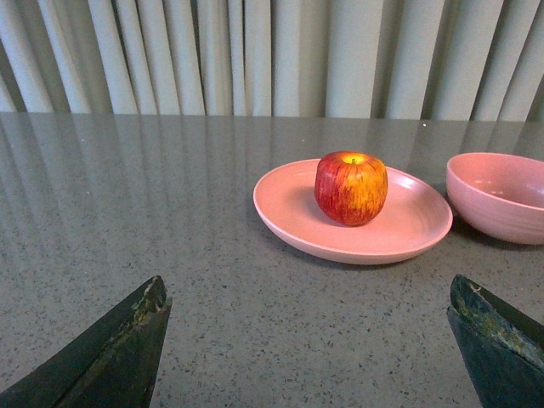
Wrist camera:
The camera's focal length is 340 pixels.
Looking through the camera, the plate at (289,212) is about 13.8 inches away.
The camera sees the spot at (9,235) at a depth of 12.5 inches.
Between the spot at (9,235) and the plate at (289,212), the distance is 10.6 inches.
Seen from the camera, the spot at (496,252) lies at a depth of 12.1 inches.
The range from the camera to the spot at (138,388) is 3.3 inches.
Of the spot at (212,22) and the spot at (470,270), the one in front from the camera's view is the spot at (470,270).
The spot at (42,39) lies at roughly 25.8 inches from the camera.
